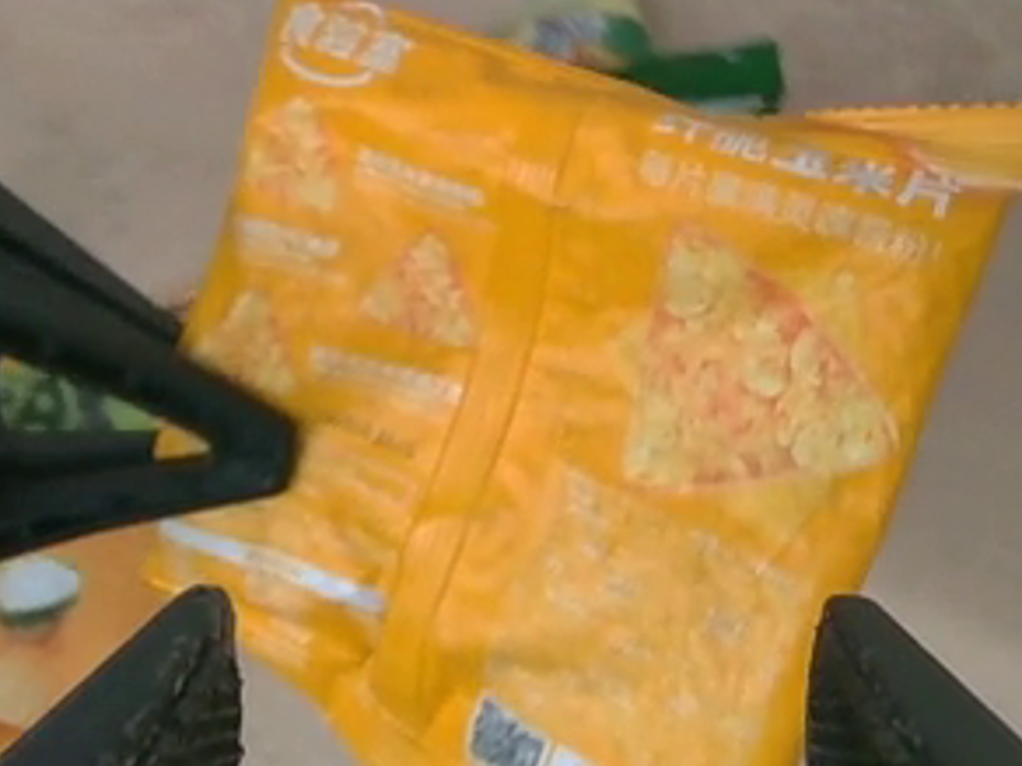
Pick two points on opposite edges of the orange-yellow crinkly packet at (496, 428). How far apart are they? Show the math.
Real span ≈ 12.4 cm
Edge pixels: (193, 317), (866, 565)
Apparent span = sqrt((866 - 193)^2 + (565 - 317)^2) = 717 px
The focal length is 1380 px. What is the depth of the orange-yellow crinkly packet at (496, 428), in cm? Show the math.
Depth = focal length * real span / apparent span = 1380 * 12.4 / 717 = 23.9 cm
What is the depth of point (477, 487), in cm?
23.6
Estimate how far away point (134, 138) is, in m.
0.651
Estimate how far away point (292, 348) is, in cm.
24.5
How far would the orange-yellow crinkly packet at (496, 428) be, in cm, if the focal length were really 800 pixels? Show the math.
Depth = focal length * real span / apparent span = 800 * 12.4 / 717 = 13.8 cm
